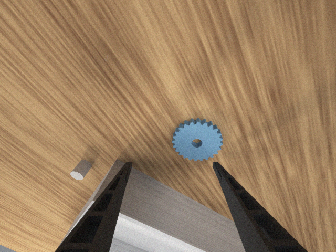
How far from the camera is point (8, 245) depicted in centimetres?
49.7

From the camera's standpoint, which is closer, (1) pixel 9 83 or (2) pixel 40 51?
(2) pixel 40 51

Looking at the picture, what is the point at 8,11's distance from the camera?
0.115 meters

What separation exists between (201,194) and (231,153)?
0.272 feet

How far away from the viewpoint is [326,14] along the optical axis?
0.302ft

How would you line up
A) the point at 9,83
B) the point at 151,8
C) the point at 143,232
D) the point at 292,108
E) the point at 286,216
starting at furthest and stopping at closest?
the point at 143,232
the point at 286,216
the point at 9,83
the point at 292,108
the point at 151,8

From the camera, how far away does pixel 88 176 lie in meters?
0.220

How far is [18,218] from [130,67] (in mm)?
474

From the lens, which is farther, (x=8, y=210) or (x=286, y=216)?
(x=8, y=210)

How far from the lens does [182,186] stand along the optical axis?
20.3 cm

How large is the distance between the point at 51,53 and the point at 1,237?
26.04 inches

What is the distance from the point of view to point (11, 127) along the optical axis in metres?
0.186

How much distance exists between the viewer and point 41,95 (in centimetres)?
15.3

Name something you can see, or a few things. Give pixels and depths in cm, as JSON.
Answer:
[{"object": "bin", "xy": [164, 219], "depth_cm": 17.1}, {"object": "gear", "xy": [201, 133], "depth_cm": 14.3}, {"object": "cap", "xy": [80, 170], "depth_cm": 18.8}]

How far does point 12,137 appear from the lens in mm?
196

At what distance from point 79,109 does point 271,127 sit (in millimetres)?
190

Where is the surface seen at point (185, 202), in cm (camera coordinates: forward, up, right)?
(20.5, -10.5, 2.3)

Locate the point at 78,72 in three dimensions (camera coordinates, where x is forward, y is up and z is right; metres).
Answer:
(0.134, 0.048, -0.081)
